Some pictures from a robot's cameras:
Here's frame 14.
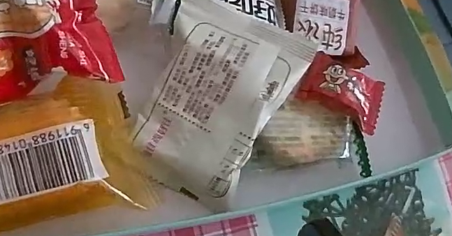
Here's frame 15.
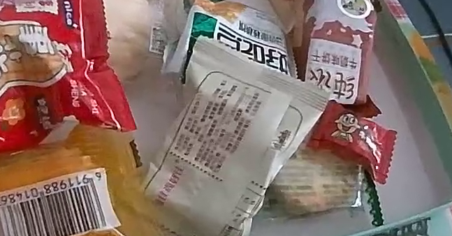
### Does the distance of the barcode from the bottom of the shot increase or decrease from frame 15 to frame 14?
Increase

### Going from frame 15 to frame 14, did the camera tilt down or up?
Down

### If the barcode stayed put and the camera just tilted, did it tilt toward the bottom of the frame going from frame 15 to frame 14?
Yes

